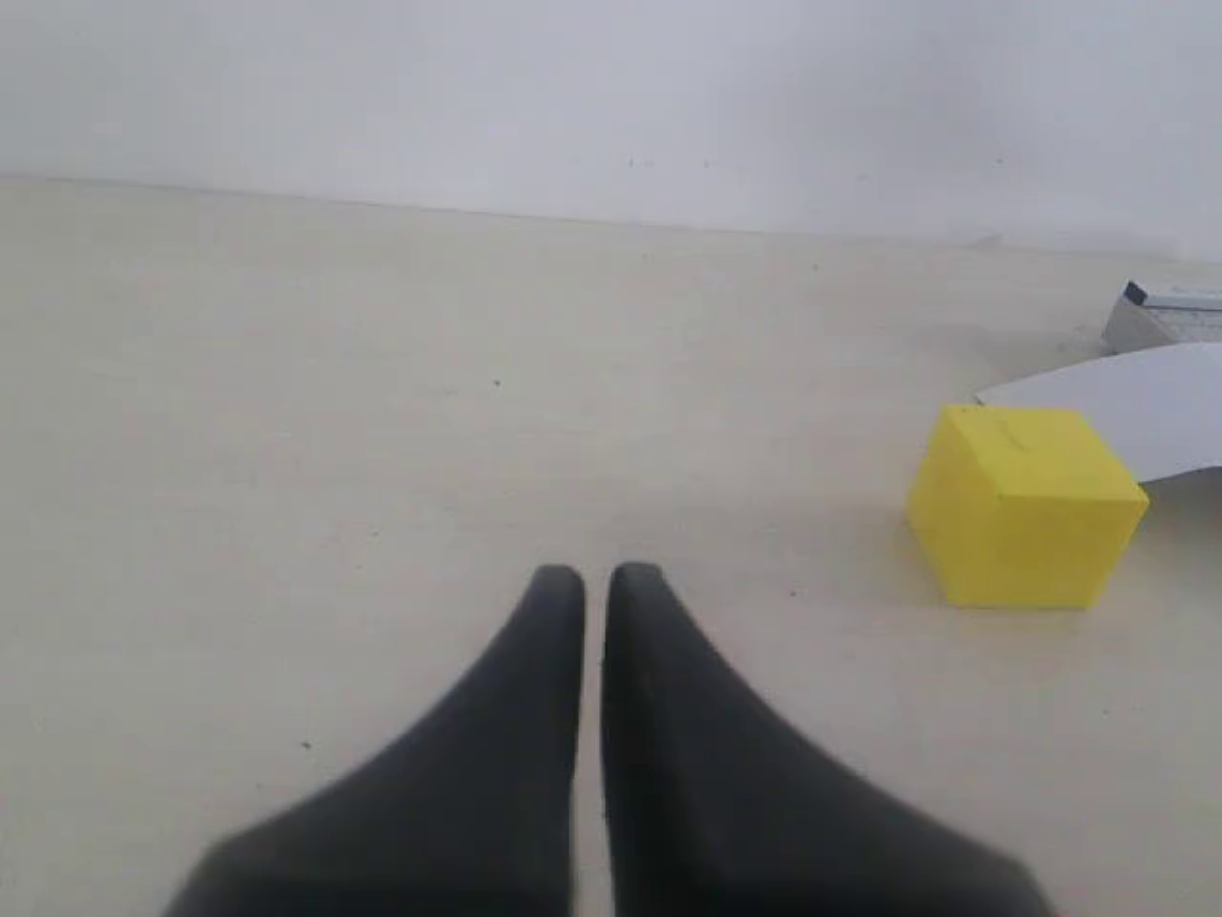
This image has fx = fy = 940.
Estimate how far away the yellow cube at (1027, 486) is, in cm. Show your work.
Actual size ≈ 8.1 cm
Edges: (1024, 604), (1029, 409)
Apparent size = √((1029 - 1024)² + (604 - 409)²) = 195 px
Depth = focal length · actual size / apparent size = 940 · 8.1 / 195 = 39.0 cm
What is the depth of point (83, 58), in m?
0.613
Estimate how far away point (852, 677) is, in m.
0.346
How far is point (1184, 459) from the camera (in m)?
0.443
